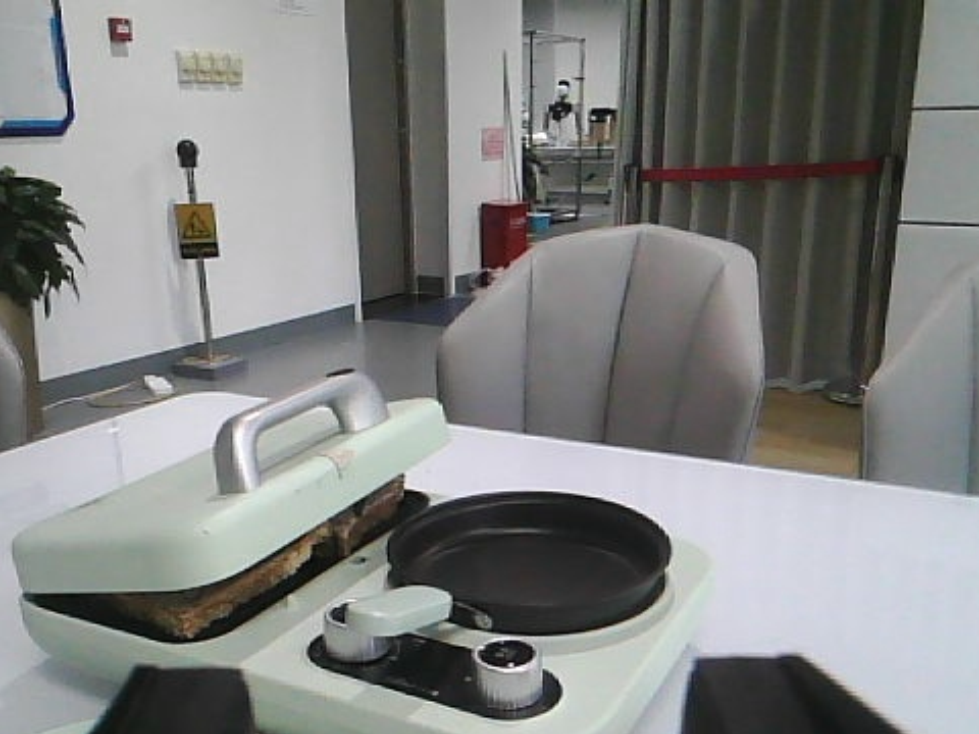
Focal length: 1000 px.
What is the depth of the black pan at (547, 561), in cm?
56.7
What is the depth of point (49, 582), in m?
0.552
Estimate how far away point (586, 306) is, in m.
1.482
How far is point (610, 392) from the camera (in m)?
1.485
